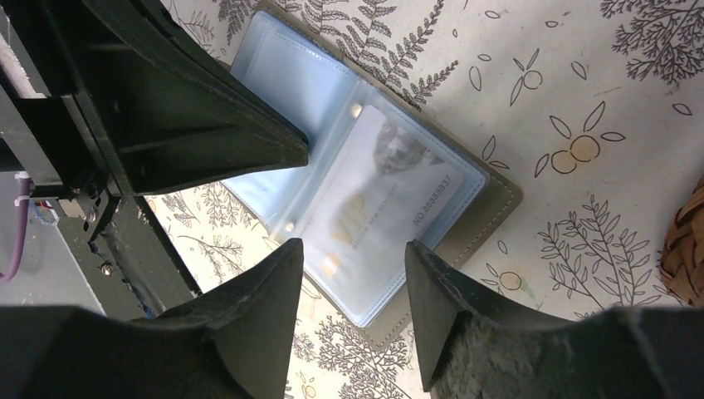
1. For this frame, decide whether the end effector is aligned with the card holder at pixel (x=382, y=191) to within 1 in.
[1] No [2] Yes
[2] Yes
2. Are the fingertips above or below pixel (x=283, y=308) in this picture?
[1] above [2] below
[1] above
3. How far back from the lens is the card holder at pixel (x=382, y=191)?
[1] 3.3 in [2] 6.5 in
[2] 6.5 in
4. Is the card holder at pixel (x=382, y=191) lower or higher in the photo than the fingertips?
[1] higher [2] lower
[1] higher
